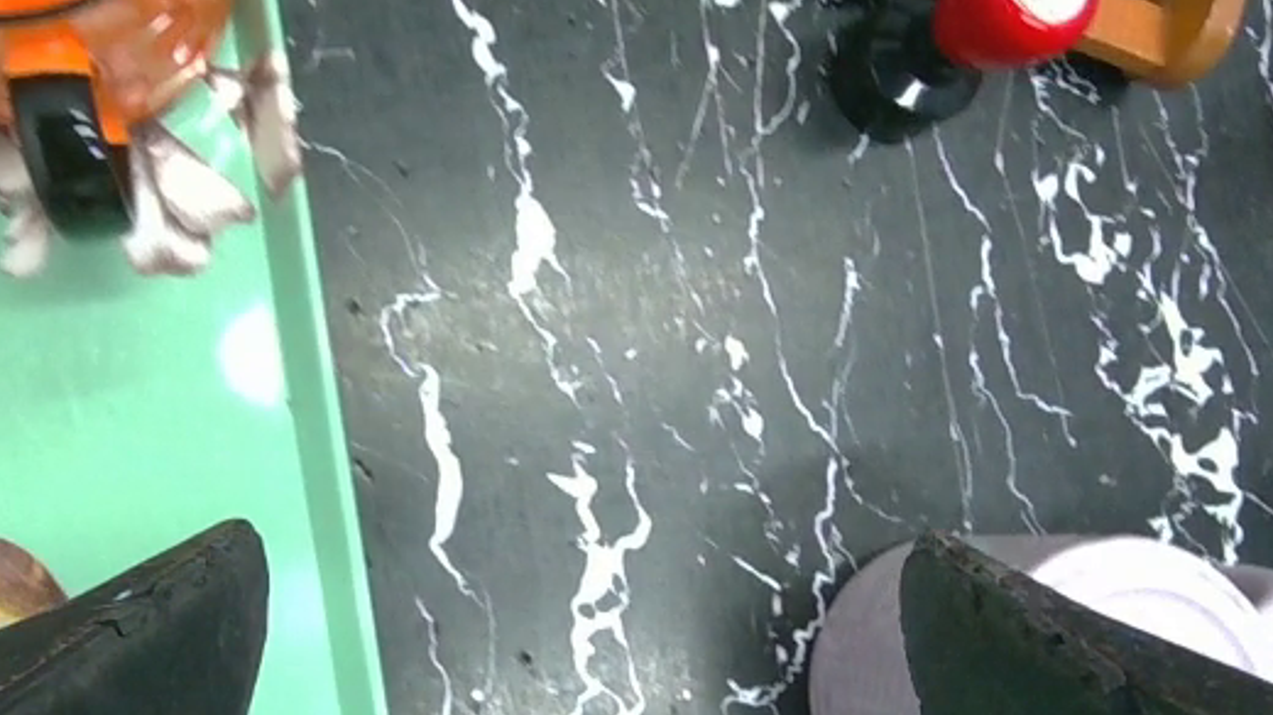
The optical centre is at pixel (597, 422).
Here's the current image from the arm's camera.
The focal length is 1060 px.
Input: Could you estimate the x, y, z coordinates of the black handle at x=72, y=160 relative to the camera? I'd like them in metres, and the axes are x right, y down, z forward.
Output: (-0.100, -0.050, 0.200)
